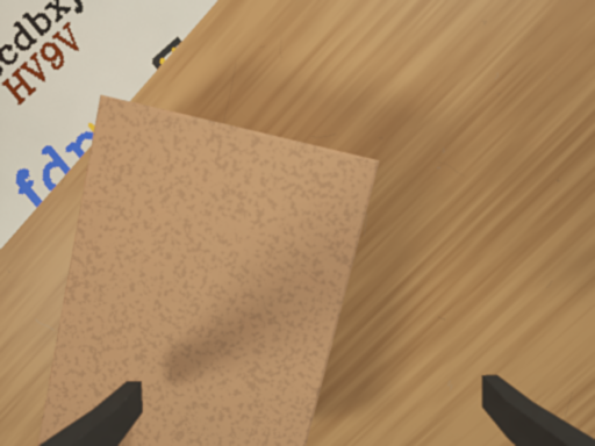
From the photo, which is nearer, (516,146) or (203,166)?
(203,166)

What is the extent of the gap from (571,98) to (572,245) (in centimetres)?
6.0

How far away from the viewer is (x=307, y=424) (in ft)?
0.491

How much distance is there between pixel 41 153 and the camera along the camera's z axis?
205mm

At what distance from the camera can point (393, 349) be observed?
205 mm

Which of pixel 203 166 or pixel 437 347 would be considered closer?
pixel 203 166

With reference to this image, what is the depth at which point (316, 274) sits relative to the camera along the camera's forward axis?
14.4cm

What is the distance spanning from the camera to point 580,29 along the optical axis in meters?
0.185

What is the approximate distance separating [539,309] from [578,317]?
16 mm

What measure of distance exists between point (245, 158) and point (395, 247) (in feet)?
0.286

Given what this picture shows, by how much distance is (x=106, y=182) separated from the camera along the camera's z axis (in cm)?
14.5

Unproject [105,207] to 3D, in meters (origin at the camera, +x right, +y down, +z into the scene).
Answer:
(-0.060, -0.005, 0.145)

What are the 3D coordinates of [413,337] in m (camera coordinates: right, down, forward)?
(0.050, 0.050, 0.204)

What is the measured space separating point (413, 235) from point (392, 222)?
0.034ft

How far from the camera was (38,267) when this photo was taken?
0.211m

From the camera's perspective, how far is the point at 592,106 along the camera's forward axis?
18.8 centimetres

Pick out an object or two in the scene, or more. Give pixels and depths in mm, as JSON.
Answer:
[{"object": "box", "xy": [205, 278], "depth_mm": 146}]
